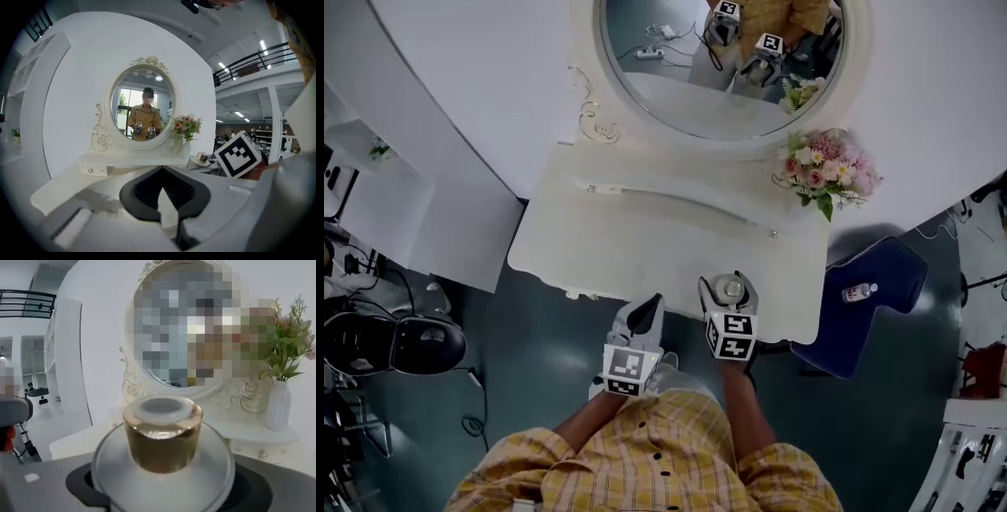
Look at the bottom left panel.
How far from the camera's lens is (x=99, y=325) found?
27.13 inches

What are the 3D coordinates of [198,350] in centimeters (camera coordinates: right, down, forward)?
(14.4, -13.1, 37.5)

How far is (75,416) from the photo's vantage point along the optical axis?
0.886 m

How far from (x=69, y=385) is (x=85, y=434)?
0.636m

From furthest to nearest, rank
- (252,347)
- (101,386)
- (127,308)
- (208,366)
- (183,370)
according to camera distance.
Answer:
(101,386) > (127,308) > (183,370) > (208,366) > (252,347)

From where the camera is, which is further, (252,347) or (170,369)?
(170,369)

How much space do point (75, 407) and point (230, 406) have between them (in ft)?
3.855

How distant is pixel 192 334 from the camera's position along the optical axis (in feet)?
1.254

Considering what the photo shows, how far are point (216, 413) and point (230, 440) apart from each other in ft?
0.401

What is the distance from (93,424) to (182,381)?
1.057 meters

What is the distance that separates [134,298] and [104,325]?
291 mm

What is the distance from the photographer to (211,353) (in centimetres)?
34.6

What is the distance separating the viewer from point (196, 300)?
1.152ft

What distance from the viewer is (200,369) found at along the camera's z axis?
14.97 inches

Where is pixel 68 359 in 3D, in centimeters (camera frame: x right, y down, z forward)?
(-82.0, -26.0, 85.9)

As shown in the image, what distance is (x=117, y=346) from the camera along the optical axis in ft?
1.906

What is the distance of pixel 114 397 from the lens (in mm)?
672

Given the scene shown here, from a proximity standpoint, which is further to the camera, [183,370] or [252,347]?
[183,370]

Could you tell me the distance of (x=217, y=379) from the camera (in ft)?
1.080

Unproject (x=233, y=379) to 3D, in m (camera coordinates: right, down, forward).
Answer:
(0.237, -0.022, 0.303)

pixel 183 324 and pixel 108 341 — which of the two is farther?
pixel 108 341

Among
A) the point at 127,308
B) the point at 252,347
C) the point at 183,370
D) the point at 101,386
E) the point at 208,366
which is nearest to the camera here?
the point at 252,347

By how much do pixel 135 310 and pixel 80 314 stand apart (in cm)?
88.4
